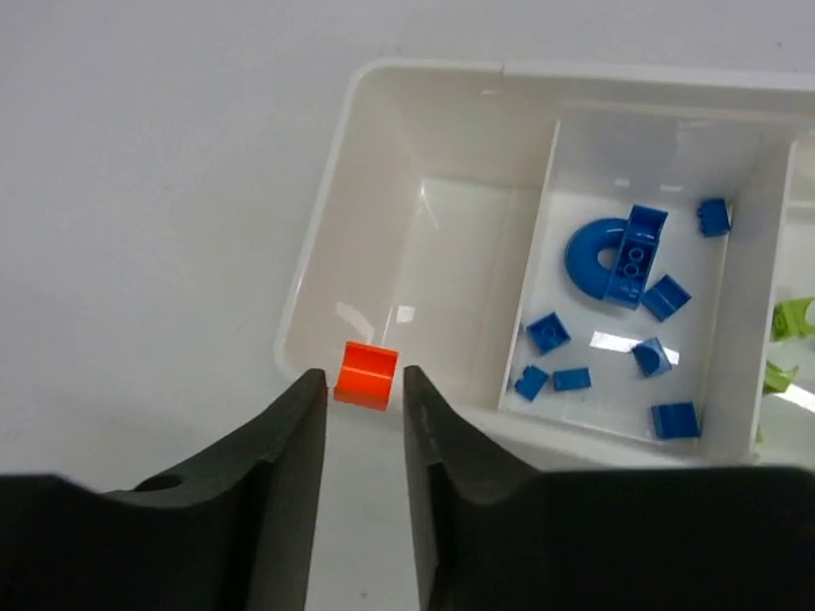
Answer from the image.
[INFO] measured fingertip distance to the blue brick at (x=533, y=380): 5.4 in.
